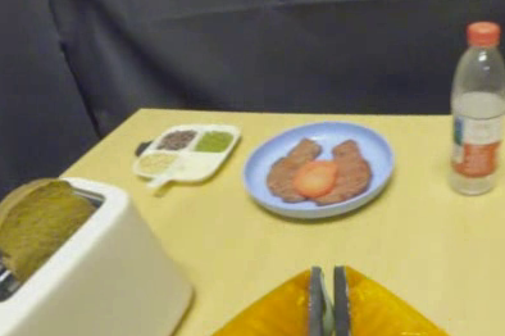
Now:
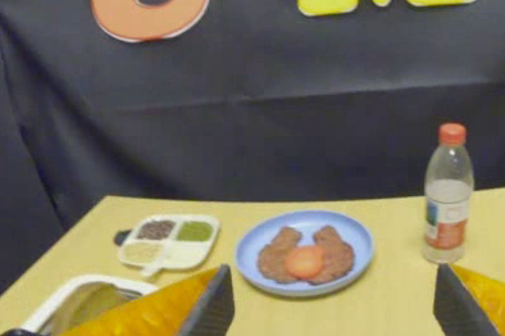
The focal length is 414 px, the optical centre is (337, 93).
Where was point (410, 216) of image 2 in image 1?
[441, 135]
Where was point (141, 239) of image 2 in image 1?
[160, 149]
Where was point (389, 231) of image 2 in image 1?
[415, 151]
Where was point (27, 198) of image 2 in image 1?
[66, 115]
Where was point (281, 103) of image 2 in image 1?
[318, 10]
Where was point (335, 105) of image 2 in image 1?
[375, 13]
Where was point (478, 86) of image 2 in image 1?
out of view
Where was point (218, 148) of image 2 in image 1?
[254, 58]
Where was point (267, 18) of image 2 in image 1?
out of view
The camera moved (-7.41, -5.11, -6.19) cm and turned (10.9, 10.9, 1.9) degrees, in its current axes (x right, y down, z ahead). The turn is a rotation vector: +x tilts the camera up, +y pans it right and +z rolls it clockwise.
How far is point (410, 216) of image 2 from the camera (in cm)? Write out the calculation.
Match in image 1: (441, 135)
Lens distortion: too large to triangulate
Estimated depth ~ 68.4 cm
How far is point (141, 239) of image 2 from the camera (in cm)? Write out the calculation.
Match in image 1: (160, 149)
Lens distortion: too large to triangulate
Estimated depth ~ 61.0 cm
